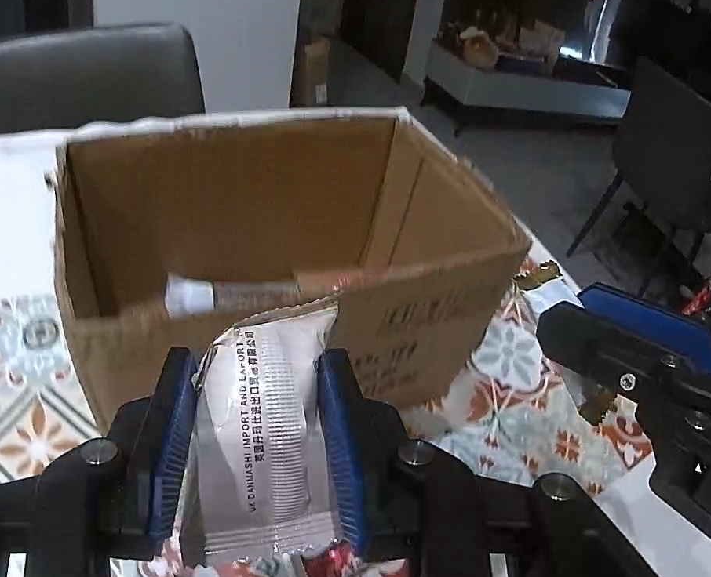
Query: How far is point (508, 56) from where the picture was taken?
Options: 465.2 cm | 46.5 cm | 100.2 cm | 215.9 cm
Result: 215.9 cm
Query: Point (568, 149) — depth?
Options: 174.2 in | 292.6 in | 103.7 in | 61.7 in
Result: 103.7 in
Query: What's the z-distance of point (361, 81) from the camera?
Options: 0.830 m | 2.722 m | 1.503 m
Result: 2.722 m
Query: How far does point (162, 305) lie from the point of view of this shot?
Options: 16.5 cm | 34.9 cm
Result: 34.9 cm
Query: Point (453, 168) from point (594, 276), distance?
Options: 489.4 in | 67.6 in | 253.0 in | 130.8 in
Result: 67.6 in
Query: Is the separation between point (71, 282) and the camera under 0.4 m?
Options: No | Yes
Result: Yes
